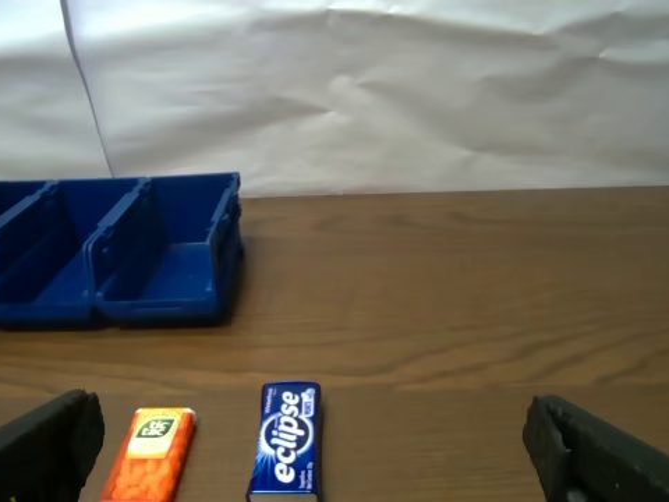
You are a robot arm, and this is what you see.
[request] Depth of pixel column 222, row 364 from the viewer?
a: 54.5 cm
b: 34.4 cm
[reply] b
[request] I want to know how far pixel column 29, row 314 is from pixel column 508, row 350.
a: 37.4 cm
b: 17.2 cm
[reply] a
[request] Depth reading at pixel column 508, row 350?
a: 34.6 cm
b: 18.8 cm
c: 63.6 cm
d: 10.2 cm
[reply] a
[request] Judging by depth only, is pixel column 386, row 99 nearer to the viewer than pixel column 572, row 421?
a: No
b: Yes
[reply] a
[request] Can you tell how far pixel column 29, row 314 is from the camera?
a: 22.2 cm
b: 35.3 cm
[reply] b
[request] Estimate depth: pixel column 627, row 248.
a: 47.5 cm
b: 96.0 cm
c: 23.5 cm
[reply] a
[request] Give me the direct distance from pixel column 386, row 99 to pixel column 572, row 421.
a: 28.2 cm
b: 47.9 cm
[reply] b
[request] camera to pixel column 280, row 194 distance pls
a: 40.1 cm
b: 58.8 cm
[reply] b
